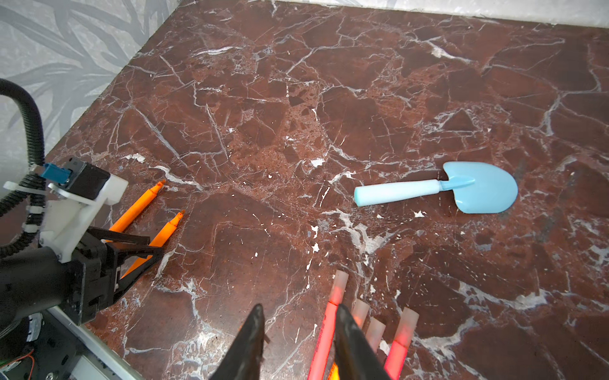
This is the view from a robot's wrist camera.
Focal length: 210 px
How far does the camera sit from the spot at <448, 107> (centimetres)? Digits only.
33.7

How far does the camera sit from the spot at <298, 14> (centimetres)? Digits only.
49.2

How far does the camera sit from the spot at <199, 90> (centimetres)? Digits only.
44.9

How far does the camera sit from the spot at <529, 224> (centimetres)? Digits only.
25.8

